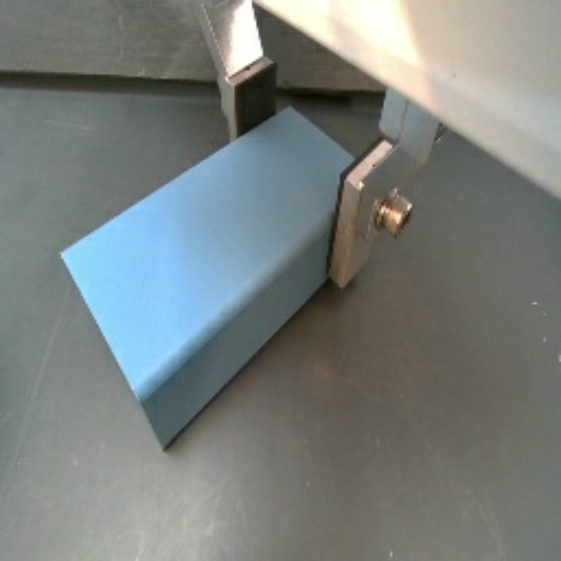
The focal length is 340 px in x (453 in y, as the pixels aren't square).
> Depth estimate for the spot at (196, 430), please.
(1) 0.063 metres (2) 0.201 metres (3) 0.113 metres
(3) 0.113 metres
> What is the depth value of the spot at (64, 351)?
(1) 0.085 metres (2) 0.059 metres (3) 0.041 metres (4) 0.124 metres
(4) 0.124 metres
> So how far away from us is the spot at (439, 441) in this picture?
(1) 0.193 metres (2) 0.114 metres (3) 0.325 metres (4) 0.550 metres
(2) 0.114 metres
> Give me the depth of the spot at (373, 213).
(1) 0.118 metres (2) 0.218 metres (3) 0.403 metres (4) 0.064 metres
(1) 0.118 metres
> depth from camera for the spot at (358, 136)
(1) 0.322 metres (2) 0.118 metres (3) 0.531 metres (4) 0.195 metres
(4) 0.195 metres
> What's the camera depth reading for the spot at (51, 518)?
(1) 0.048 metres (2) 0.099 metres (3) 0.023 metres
(2) 0.099 metres
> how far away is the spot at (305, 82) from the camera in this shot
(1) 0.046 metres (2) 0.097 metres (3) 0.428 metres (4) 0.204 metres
(4) 0.204 metres
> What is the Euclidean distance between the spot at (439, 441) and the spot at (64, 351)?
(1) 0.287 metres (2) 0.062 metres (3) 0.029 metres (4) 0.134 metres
(4) 0.134 metres
